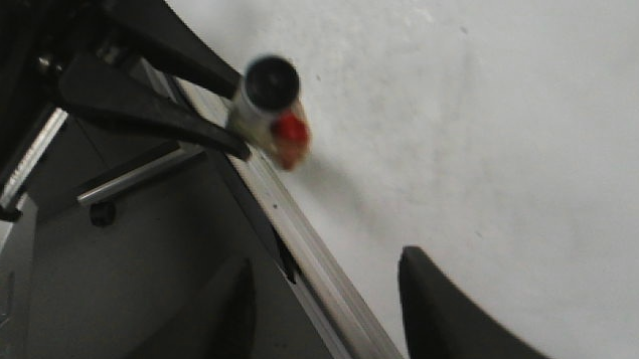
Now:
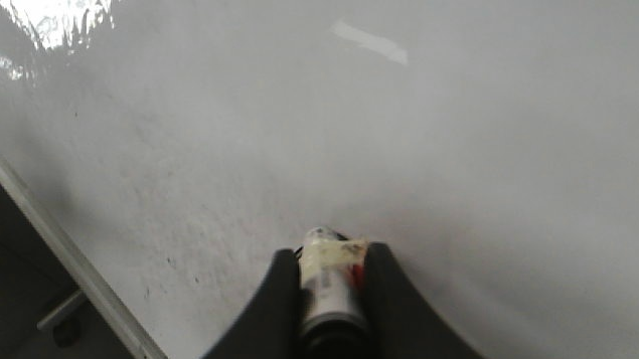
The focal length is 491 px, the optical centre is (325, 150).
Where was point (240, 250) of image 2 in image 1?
[379, 47]
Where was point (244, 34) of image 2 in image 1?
out of view
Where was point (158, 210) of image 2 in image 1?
[294, 12]
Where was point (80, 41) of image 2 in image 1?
out of view
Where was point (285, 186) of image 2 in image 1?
out of view
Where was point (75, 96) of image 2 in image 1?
out of view
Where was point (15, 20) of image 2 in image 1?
out of view
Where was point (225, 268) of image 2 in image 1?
[357, 67]
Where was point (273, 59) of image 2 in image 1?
out of view
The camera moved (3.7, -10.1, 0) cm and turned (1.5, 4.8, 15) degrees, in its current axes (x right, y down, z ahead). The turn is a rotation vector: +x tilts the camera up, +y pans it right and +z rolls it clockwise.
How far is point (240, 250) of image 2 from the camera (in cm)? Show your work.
Match in image 1: (379, 47)
Lens distortion: small
Without the rotation = (379, 47) rotated by (-1.5, -4.8, -15) degrees = (311, 56)
Disparity in y = 56 − 250 = -194 px
Pixels from centre = 56 − 150 = -94 px
Depth = (focal length × move down − pixels from centre × move ahead) ÷ disparity = (491 × (-10.1) − (-94) × 0) ÷ (-194) = (-4959.1 − 0) ÷ (-194) = -4959.1 ÷ (-194) = 25.6 cm
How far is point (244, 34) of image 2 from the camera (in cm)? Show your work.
Match in image 1: out of view, so can't triangulate
Estimated depth ≈ 24.3 cm
